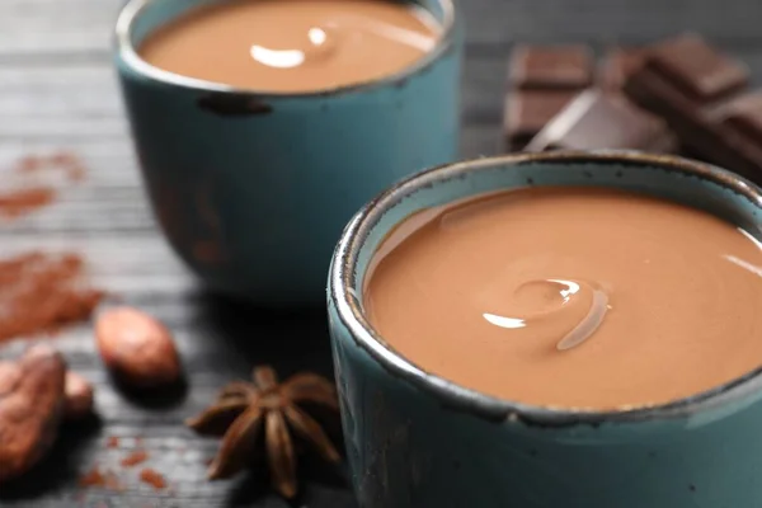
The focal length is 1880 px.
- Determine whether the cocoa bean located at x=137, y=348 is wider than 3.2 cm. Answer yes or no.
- No
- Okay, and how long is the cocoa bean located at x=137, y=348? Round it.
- 2 cm
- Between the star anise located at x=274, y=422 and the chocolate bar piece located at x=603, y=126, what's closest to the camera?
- The star anise
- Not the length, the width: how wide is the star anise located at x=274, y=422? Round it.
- 3 cm
